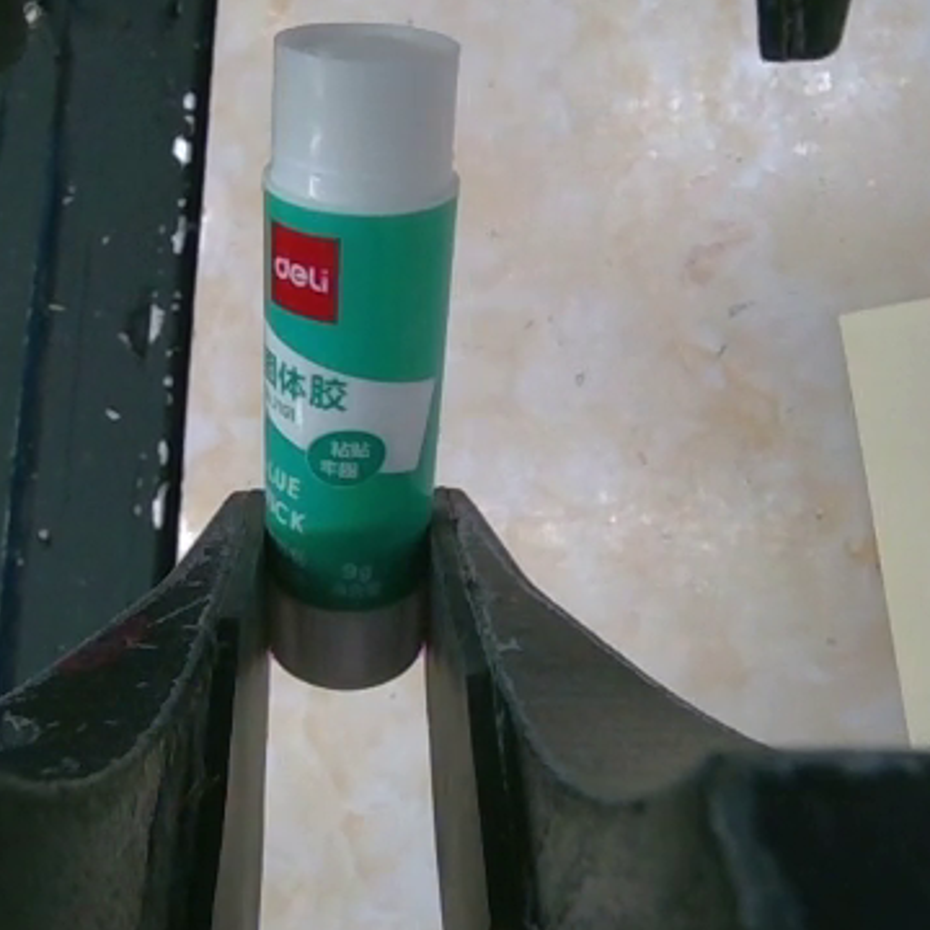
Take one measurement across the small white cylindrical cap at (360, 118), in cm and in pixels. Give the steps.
Real size ≈ 1.6 cm
Edge pixels: (276, 117), (454, 120)
Size in pixels = √((454 - 276)² + (120 - 117)²) = 178 px
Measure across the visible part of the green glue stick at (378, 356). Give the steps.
Real size ≈ 1.8 cm
Edge pixels: (264, 355), (442, 358)
Size in pixels = √((442 - 264)² + (358 - 355)²) = 178 px
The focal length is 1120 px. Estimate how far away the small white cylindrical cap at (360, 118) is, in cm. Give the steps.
Depth = focal length × real size / size in pixels = 1120 × 1.6 / 178 = 10.1 cm
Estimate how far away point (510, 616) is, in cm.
10.0
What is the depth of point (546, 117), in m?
0.34
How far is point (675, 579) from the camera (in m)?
0.29
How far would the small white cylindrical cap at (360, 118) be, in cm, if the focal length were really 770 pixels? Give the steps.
Depth = focal length × real size / size in pixels = 770 × 1.6 / 178 = 6.9 cm
